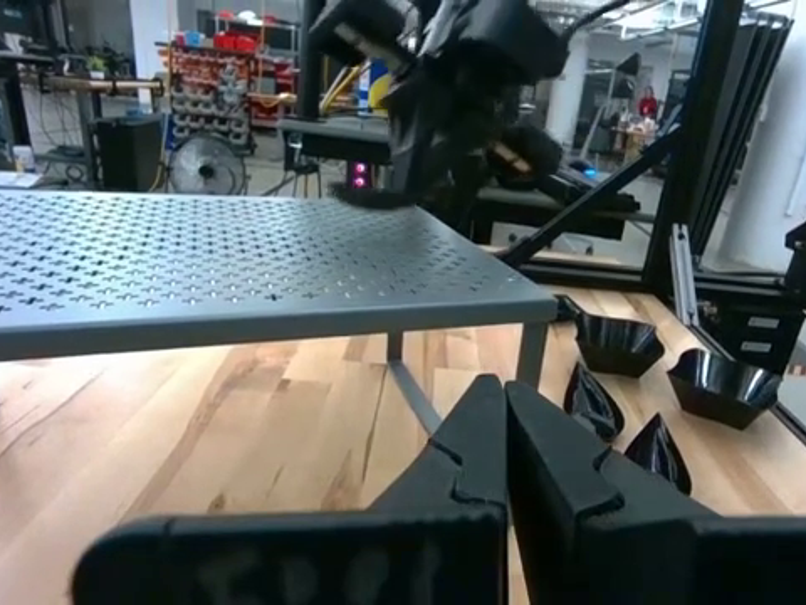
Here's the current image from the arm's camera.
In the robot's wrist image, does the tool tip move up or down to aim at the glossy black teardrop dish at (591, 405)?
down
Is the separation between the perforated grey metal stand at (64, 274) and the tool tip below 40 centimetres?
yes
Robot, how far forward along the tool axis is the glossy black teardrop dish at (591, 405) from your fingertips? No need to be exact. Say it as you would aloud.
thirty centimetres
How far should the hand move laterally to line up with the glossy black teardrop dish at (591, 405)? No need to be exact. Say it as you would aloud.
right by ten centimetres
